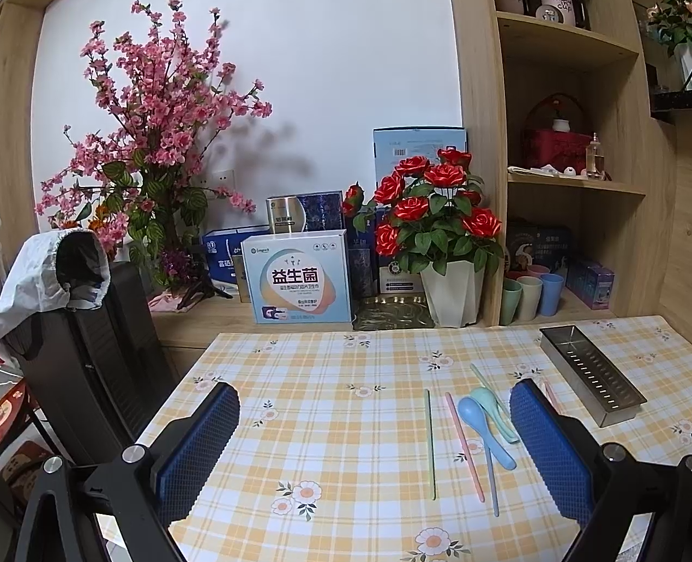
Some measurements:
- Estimate how far the spot at (546, 539) lies from the spot at (635, 266) in the physical scene. No need to be exact.
- ~741 mm.
- Estimate how far the spot at (155, 193) lies from the spot at (395, 139) in the physical scene. No need to be exact.
- ~745 mm.
- Estimate how far the spot at (579, 431) lies from the spot at (387, 149) in the physical scene. No need to be exact.
- ~932 mm.
- Who is nearer to the camera, the spot at (150, 411) or the spot at (635, 266)?
- The spot at (635, 266).
